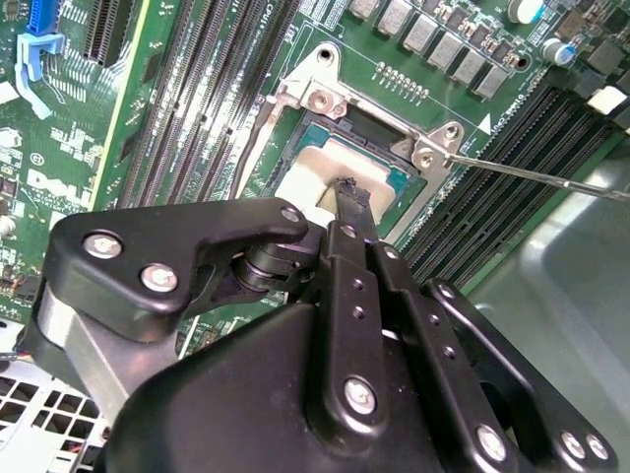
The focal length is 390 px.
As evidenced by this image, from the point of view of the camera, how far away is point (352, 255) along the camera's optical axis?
0.11 m

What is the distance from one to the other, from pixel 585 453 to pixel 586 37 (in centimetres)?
12.9

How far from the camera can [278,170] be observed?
155 mm

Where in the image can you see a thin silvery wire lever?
(532, 175)

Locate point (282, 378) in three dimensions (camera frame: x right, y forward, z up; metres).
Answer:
(-0.006, 0.069, -0.026)

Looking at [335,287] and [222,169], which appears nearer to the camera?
[335,287]

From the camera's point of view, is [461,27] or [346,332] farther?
[461,27]

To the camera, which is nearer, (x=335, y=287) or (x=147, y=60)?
(x=335, y=287)

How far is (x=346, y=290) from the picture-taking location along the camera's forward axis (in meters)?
0.09

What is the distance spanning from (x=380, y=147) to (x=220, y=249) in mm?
82

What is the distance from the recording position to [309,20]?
0.420 ft

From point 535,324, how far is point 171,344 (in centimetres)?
14.8

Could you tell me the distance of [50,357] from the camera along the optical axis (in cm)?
7.9

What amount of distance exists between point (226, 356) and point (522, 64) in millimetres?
138

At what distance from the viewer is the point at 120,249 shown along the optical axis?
0.07 meters

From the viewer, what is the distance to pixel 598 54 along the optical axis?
0.13 metres

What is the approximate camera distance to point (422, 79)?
0.457ft

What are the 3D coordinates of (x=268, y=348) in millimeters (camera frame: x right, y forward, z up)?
(-9, 74, -22)
